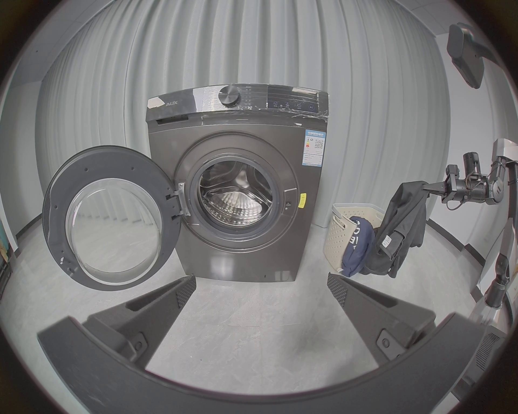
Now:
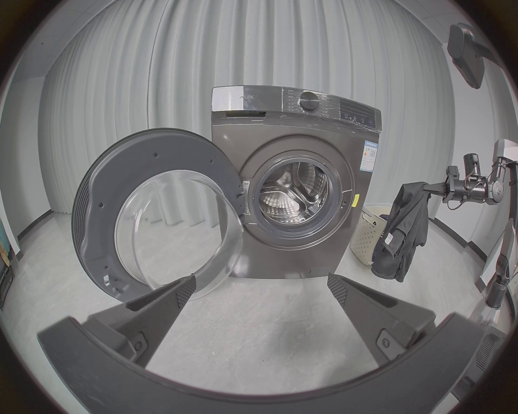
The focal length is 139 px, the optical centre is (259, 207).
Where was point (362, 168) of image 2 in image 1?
[305, 163]
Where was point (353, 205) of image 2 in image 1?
[300, 206]
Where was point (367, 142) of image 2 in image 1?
[308, 132]
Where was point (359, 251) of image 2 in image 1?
[331, 255]
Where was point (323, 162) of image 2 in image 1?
[254, 159]
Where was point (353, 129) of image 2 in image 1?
[288, 118]
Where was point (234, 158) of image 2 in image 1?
[166, 162]
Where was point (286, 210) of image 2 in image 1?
[245, 210]
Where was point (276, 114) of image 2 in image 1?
[198, 115]
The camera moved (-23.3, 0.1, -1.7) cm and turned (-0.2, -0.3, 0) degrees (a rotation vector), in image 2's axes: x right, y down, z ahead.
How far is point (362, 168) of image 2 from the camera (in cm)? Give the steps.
Same point in image 1: (305, 163)
Lens distortion: too large to triangulate
Depth ≈ 43.7 cm
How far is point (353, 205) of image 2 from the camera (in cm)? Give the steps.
Same point in image 1: (300, 206)
Lens distortion: too large to triangulate
Depth ≈ 50.3 cm
